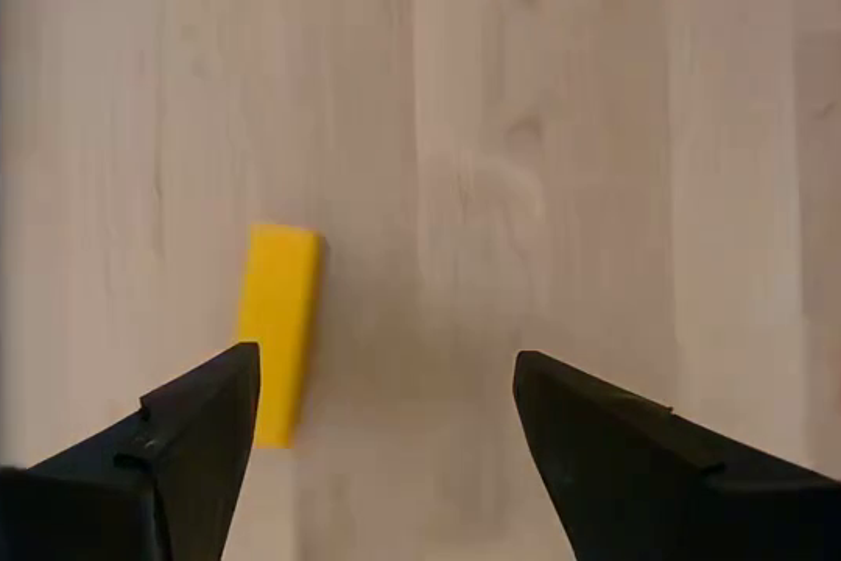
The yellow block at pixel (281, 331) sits 7.5 centimetres from the gripper's fingertips.
